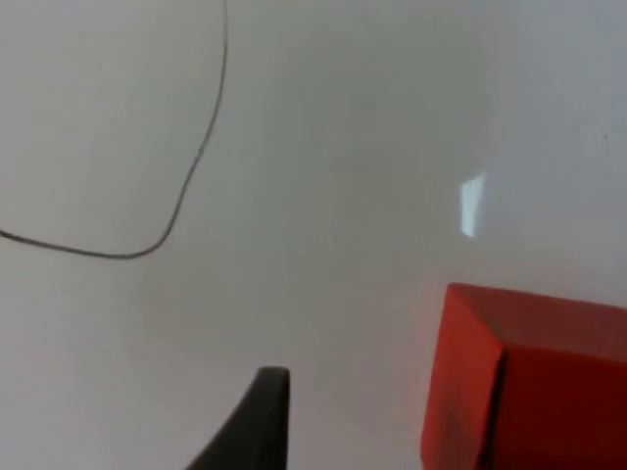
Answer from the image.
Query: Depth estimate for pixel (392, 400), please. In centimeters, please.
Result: 17.3
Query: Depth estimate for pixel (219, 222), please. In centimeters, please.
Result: 16.9
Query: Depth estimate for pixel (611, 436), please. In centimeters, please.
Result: 11.4
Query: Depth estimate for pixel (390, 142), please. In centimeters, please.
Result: 16.4
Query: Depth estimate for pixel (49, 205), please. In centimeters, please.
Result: 17.1
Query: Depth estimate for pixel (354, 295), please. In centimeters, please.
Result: 17.0
